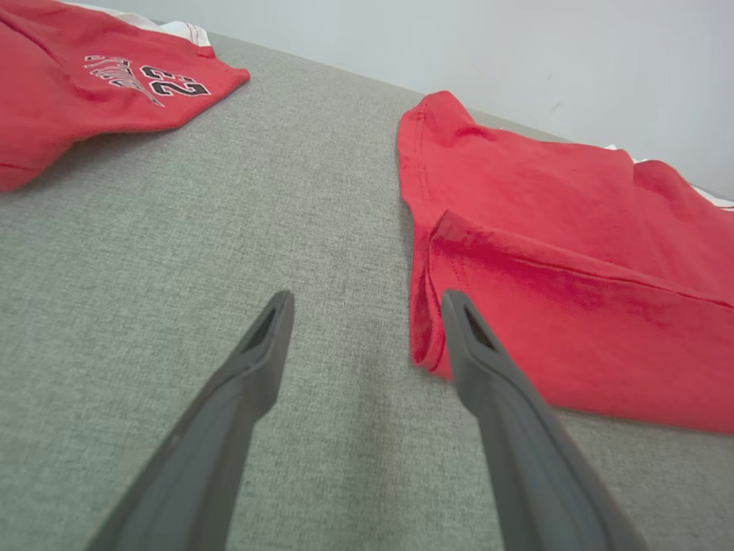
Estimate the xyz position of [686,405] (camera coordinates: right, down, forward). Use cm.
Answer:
(13.9, 5.7, 16.1)

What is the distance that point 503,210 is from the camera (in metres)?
0.217

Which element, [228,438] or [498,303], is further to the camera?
[498,303]

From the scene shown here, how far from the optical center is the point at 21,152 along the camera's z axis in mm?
132

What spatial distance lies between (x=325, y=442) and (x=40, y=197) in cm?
15.0

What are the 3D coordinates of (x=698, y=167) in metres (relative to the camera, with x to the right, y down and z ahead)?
(0.558, -0.181, 0.611)

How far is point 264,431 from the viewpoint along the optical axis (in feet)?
0.395

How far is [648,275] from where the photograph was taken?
0.187m

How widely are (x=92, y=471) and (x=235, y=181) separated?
0.421ft

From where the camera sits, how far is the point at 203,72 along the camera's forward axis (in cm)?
24.9

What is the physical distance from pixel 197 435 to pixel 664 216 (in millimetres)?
335

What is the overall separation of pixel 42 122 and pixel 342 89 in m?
0.213

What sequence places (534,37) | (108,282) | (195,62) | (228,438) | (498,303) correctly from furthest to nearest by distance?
1. (534,37)
2. (195,62)
3. (498,303)
4. (108,282)
5. (228,438)

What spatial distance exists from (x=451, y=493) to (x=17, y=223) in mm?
187

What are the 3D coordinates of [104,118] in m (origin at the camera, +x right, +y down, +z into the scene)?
(-0.118, -0.070, 0.160)

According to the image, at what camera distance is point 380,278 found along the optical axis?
16.6cm

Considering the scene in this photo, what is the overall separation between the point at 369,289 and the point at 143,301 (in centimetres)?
8.7

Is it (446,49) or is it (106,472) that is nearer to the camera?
(106,472)

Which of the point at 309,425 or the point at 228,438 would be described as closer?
the point at 228,438

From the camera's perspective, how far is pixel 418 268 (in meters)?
0.167

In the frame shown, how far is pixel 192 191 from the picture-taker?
6.66 inches

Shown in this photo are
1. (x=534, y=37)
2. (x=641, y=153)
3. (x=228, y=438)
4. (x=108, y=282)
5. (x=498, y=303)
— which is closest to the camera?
(x=228, y=438)

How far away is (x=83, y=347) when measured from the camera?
0.119 metres
